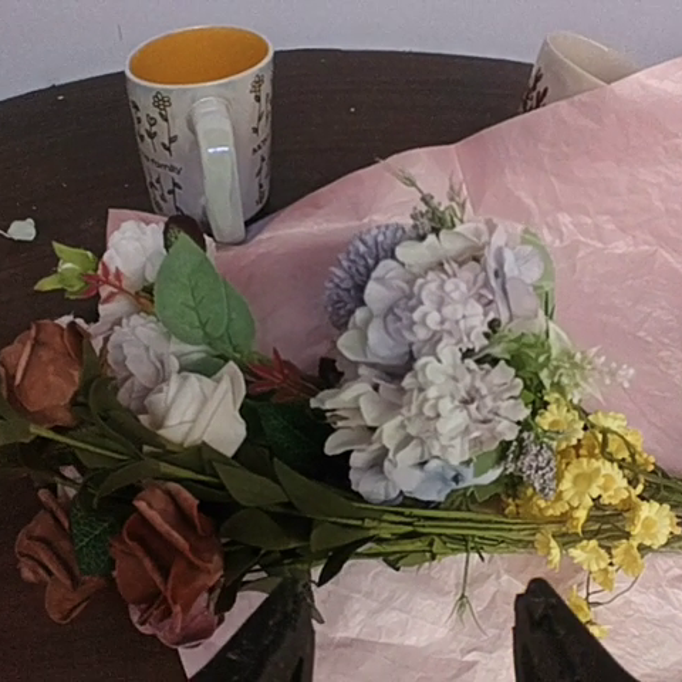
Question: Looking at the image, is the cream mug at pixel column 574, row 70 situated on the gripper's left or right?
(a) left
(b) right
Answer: (b) right

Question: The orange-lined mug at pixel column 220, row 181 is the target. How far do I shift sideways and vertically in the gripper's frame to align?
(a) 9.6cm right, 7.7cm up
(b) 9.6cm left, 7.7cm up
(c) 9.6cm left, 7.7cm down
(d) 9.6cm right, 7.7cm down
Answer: (b) 9.6cm left, 7.7cm up

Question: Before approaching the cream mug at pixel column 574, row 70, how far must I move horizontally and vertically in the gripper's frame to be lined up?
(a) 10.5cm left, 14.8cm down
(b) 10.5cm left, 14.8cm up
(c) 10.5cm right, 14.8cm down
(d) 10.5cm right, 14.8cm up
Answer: (d) 10.5cm right, 14.8cm up

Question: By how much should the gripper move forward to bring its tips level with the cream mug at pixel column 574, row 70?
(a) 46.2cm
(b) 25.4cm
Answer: (b) 25.4cm

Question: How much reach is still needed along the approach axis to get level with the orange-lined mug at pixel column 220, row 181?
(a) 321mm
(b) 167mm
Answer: (b) 167mm

